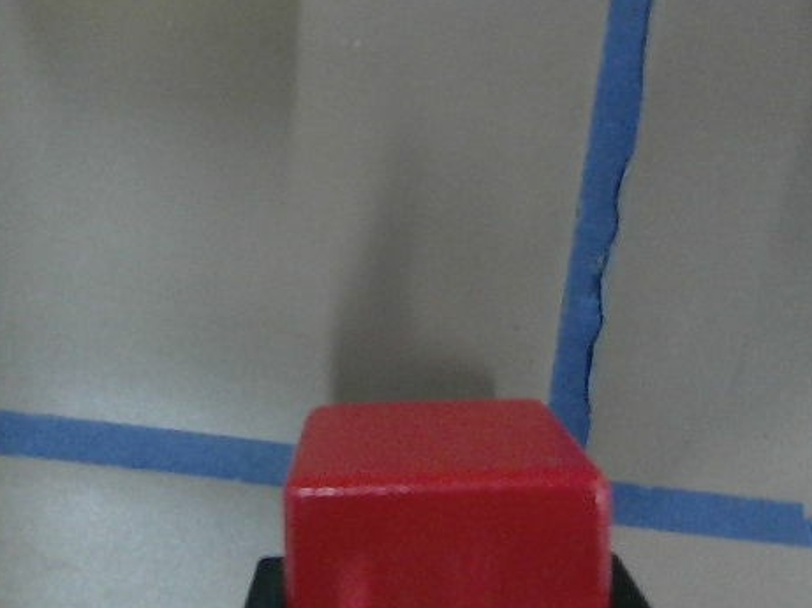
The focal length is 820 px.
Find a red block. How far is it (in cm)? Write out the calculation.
Position in the image: (448, 550)
Edges: (287, 563), (608, 563)
Apparent size = 608 - 287 = 321 px
Physical size ≈ 5.0 cm
Depth = focal length × physical size / apparent size = 820 × 5.0 / 321 = 12.8 cm
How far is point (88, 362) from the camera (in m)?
0.179
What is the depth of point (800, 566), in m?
0.182
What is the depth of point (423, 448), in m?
0.140
